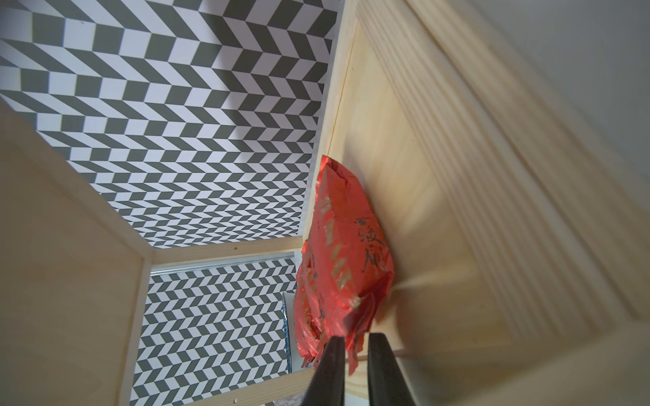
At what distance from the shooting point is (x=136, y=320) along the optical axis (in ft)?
0.747

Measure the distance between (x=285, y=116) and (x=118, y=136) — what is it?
222 millimetres

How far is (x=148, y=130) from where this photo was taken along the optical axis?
0.303 meters

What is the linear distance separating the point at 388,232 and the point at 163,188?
446mm

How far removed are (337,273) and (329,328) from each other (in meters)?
0.025

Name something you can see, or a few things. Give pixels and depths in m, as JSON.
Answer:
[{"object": "lower-tier red pouch", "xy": [345, 252], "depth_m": 0.100}]

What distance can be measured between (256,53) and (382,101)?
0.698 ft

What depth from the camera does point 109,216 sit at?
203 mm

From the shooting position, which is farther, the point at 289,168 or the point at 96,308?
the point at 289,168

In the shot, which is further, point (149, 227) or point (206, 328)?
point (206, 328)

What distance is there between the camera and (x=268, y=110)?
305 millimetres

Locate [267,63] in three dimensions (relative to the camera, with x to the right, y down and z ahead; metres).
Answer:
(-0.079, -0.155, 0.254)

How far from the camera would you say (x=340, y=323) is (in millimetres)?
96

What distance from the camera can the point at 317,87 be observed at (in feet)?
0.942

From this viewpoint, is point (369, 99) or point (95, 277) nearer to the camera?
point (369, 99)

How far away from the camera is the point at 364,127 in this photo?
4.86 inches

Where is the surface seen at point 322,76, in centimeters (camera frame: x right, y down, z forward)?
(-1.9, -15.4, 27.6)

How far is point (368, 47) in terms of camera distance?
0.106 meters
